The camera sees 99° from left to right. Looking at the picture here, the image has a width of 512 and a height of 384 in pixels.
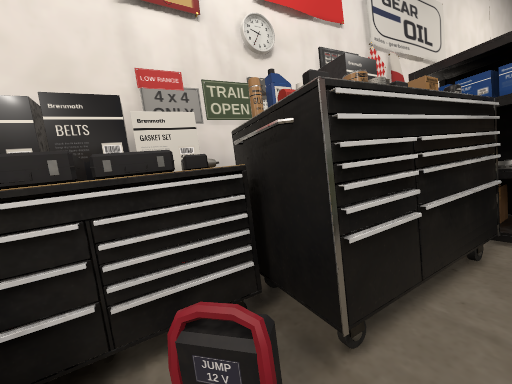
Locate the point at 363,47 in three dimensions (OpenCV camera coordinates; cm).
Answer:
(122.3, -164.5, 249.8)

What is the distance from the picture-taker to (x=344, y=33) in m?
2.353

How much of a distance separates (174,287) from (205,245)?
0.205 metres

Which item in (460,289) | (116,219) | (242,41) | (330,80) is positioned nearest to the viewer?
(330,80)

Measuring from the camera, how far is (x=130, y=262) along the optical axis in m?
0.821

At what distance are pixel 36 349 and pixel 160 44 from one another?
5.713ft

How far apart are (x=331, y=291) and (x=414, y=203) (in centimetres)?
54.5

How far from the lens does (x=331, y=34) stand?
2267mm

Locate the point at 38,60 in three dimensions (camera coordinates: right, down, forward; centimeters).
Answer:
(-122.7, -74.2, 123.8)

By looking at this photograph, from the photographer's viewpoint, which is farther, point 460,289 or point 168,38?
point 168,38

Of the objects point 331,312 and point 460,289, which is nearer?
point 331,312

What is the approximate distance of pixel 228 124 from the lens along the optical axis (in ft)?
5.795

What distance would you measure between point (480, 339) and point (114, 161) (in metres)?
1.587

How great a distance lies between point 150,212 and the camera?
0.849 meters

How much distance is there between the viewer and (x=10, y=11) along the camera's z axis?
118.3 cm

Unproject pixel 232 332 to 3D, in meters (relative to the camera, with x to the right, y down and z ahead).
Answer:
(-0.064, 0.383, 0.598)

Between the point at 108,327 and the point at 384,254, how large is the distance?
1.086 metres

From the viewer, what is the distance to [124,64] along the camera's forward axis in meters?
1.429

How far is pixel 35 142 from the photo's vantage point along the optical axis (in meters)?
0.996

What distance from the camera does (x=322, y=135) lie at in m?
0.713

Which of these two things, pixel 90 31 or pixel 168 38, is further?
pixel 168 38

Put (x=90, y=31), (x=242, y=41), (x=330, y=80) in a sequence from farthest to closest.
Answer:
(x=242, y=41)
(x=90, y=31)
(x=330, y=80)

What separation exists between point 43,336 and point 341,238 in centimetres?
105.0
